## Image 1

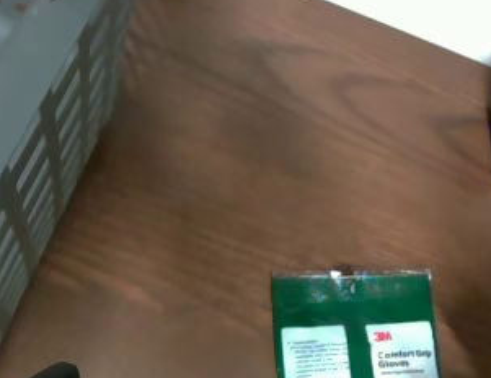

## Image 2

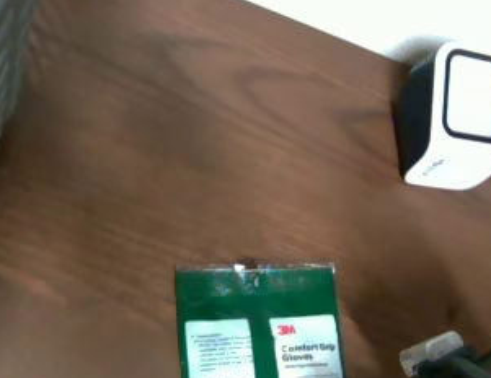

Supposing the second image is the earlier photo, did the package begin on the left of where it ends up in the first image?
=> yes
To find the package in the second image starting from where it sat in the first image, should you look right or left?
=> left
